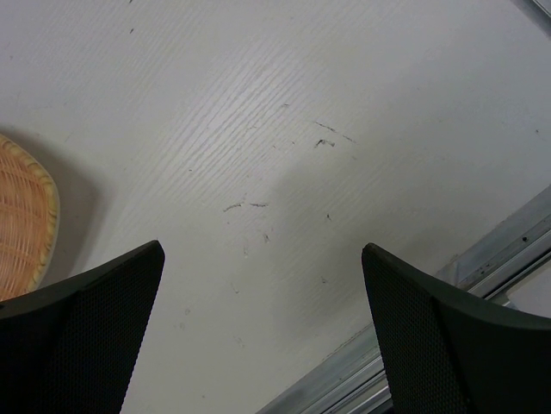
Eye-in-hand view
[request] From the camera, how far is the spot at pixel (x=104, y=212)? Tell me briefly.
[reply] Depth: 0.289 m.
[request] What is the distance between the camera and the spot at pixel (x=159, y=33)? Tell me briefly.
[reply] Close to 0.254 m.
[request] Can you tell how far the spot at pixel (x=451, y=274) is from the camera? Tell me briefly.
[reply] 0.246 m from the camera.
